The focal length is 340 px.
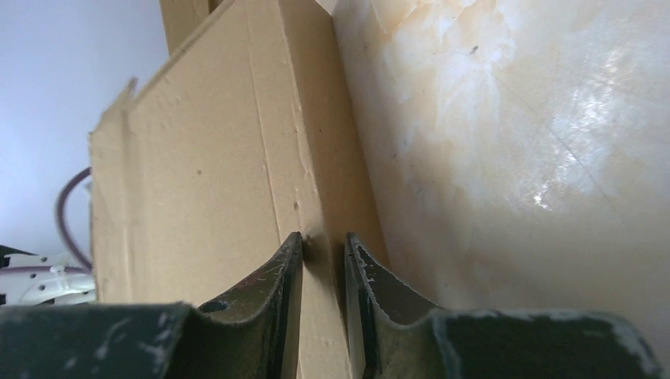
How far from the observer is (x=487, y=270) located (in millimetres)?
118

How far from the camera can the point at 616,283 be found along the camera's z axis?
7.9 cm

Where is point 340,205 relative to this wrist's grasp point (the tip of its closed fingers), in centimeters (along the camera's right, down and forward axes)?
(0.7, -1.4, 0.8)

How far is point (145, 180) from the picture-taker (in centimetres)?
24.7

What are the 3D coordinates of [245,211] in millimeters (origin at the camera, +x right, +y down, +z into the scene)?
(-47, 10, 177)

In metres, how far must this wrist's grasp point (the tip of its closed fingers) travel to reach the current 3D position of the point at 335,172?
0.033

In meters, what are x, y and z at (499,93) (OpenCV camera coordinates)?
(0.051, -0.031, 0.106)

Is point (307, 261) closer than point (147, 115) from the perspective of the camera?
Yes

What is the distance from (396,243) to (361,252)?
0.207ft

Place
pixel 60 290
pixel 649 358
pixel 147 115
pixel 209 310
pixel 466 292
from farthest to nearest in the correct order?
pixel 60 290 → pixel 147 115 → pixel 466 292 → pixel 209 310 → pixel 649 358

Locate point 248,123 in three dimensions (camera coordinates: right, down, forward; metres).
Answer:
(-0.045, -0.035, 0.177)

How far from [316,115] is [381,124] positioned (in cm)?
3.7

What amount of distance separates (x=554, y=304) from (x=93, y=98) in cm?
84.0

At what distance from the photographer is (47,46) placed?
24.17 inches

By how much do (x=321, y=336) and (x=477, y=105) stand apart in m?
0.107

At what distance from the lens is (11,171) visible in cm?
71.2

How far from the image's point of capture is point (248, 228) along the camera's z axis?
17.5cm

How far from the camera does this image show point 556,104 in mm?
89

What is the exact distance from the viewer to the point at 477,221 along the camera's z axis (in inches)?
4.74

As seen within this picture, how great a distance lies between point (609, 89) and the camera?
7.7cm

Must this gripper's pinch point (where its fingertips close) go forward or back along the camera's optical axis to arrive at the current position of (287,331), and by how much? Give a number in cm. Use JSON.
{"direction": "back", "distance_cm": 6.4}

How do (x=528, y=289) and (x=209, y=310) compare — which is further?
(x=528, y=289)

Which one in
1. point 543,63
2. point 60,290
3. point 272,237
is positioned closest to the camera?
point 543,63

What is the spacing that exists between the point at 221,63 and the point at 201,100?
1.02 inches

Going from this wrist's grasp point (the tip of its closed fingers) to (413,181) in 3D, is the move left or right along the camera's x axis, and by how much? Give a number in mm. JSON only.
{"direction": "right", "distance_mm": 40}

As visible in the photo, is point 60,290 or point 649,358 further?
point 60,290
